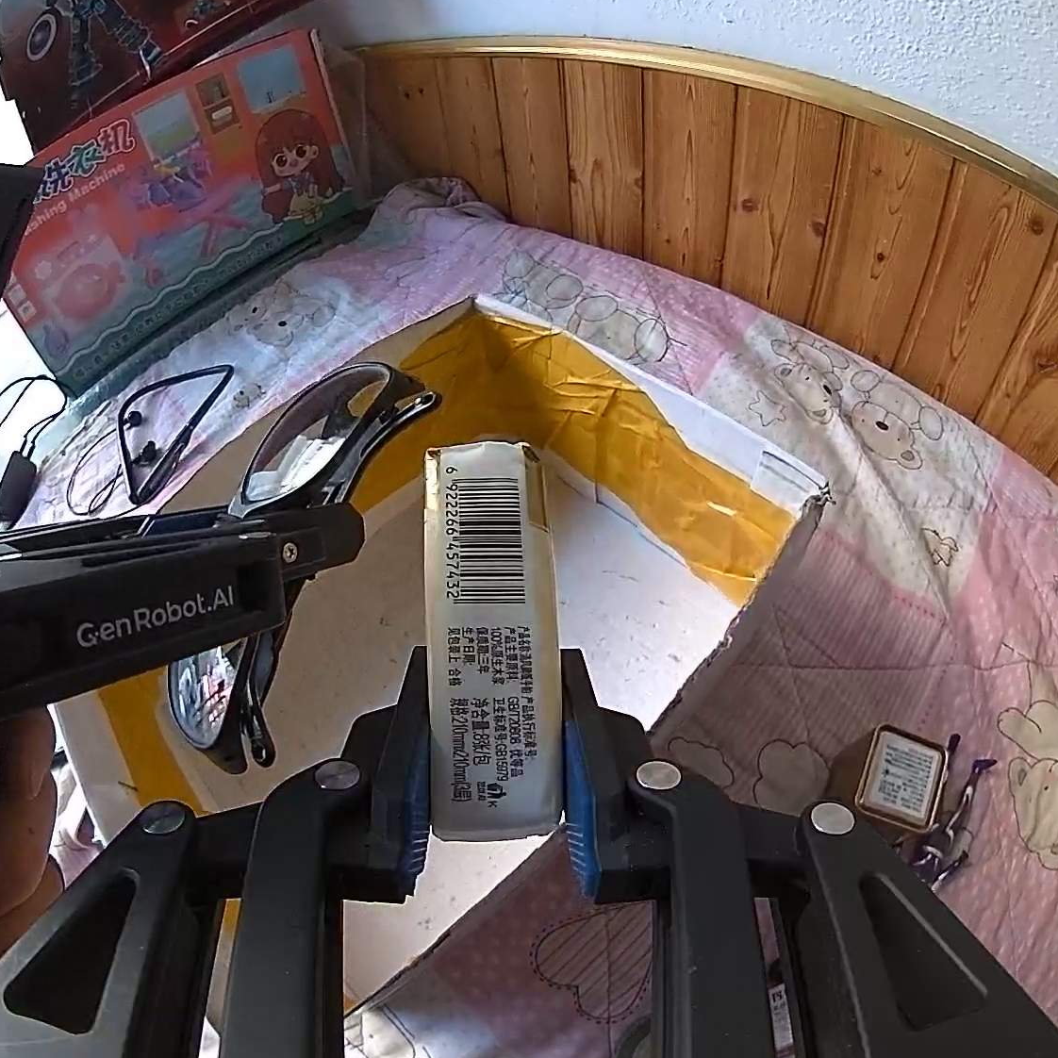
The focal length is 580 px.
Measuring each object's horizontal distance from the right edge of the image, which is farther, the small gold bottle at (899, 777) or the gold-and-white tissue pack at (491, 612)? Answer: the gold-and-white tissue pack
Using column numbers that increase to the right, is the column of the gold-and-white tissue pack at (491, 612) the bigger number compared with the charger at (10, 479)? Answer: yes
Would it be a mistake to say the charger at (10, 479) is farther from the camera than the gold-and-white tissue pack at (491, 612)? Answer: no
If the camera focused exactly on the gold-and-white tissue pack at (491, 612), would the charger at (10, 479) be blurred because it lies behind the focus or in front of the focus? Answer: behind the focus
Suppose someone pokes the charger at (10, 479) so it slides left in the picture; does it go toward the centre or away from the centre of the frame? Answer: away from the centre
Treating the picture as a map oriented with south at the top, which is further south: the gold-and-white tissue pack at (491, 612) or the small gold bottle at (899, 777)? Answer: the gold-and-white tissue pack
